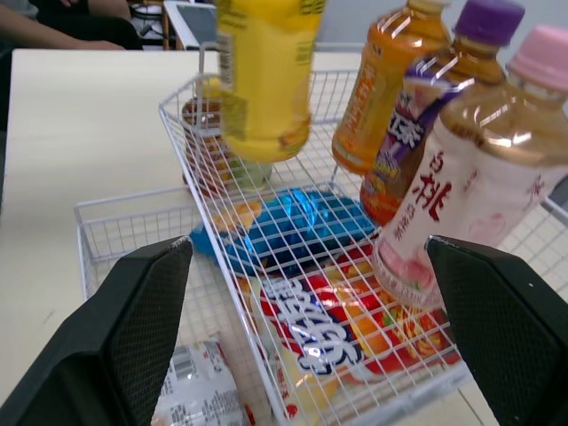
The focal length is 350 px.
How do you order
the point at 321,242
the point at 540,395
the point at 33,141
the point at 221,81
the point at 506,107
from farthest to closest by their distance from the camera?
the point at 33,141, the point at 321,242, the point at 221,81, the point at 506,107, the point at 540,395

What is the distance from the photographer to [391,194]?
268 millimetres

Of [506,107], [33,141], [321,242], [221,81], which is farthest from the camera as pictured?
[33,141]

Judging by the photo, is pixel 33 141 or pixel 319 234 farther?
pixel 33 141

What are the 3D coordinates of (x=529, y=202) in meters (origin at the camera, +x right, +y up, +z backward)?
(0.123, 0.006, -0.172)

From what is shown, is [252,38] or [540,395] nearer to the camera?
[540,395]

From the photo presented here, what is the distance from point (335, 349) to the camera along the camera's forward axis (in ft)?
0.883

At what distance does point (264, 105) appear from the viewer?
22.8 cm

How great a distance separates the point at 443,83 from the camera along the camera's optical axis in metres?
0.207

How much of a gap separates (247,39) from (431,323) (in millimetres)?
260

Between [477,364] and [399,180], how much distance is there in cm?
19.4

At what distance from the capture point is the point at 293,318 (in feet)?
0.913

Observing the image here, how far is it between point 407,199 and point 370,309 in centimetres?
12.2

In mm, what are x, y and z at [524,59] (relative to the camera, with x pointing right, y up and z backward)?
(106, 69, -152)

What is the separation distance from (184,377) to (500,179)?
0.822ft

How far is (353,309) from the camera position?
29.2 cm

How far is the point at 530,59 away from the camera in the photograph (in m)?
0.151

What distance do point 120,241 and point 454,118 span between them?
34.4 cm

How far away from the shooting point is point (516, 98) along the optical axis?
0.160 metres

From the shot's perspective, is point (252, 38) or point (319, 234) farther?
point (319, 234)

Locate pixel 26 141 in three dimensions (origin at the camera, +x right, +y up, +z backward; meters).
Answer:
(-0.355, 0.101, -0.471)

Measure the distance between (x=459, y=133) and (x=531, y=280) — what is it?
0.116 m

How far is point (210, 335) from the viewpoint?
331mm
